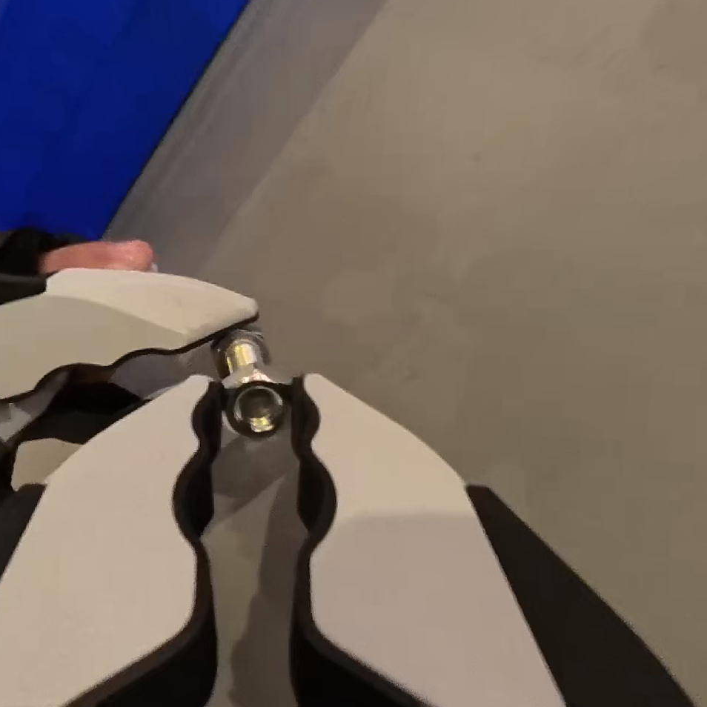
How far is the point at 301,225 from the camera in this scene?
0.27m

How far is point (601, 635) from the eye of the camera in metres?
0.07

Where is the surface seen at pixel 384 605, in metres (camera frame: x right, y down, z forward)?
(0.003, 0.032, 0.073)

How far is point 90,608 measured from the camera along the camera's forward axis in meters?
0.07

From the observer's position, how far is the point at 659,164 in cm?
19.8

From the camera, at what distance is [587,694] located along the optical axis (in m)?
0.07

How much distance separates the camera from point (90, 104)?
0.30 meters

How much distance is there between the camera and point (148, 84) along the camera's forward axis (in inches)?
12.60

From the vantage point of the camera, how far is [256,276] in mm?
272

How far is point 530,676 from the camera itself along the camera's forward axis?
2.62 inches
